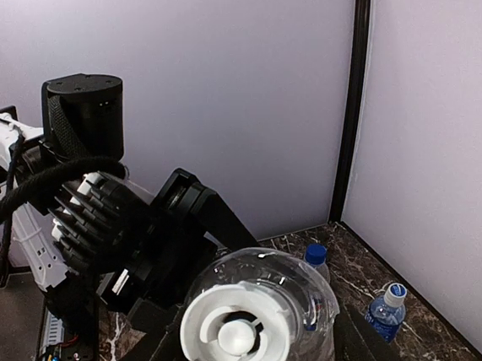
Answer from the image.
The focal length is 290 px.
Operator: In standard image pixel coordinates, would the check x(the white cap at pixel <397, 292>) < x(the dark blue cap at pixel <316, 252>) pass? Format: JSON
Robot: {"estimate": "no"}
Operator: Reading this photo left to right like a line of text, which comes first, the white cap at pixel <397, 292> or the dark blue cap at pixel <316, 252>? Format: JSON
Robot: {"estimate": "the dark blue cap"}
